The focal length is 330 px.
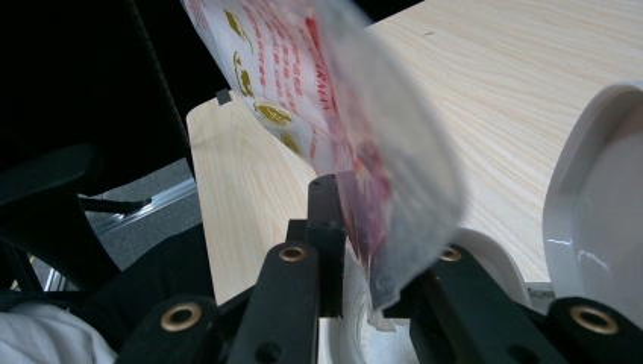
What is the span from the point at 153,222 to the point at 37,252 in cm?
90.5

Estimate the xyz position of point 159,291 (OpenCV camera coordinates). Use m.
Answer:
(-0.184, 0.126, 0.375)

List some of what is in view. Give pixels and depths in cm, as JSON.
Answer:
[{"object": "packet", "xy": [334, 97], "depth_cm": 9.0}]

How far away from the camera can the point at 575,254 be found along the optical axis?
0.371 ft

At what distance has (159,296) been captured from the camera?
1.219 ft

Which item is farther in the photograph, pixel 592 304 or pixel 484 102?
pixel 484 102

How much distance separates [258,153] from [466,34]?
32.6 centimetres

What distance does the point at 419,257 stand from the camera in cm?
7.7

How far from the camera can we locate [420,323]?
77 mm

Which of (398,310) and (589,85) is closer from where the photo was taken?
(398,310)

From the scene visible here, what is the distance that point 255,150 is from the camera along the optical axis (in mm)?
401

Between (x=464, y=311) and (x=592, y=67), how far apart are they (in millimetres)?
401

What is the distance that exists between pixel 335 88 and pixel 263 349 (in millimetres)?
64

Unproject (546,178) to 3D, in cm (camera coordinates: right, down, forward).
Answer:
(18.3, -0.3, 26.5)

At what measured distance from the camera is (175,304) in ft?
0.20

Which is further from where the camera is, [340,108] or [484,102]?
[484,102]

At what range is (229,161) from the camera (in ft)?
1.31

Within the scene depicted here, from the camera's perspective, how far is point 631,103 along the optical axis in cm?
8.1
